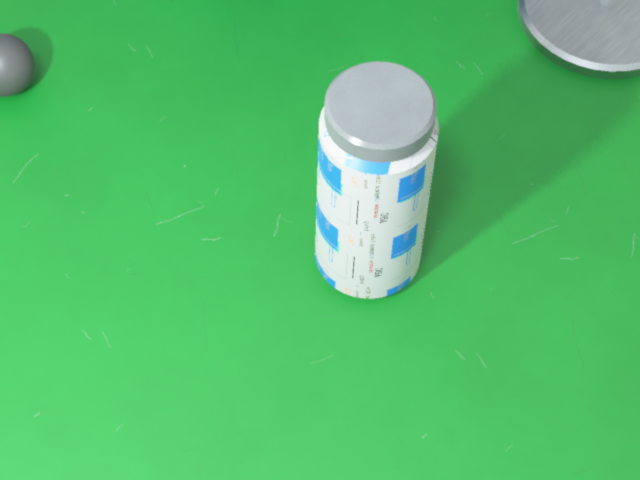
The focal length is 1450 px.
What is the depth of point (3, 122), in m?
0.915
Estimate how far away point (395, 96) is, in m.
0.742
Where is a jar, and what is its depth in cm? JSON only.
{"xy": [374, 177], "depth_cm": 74.2}
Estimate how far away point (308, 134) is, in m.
0.915
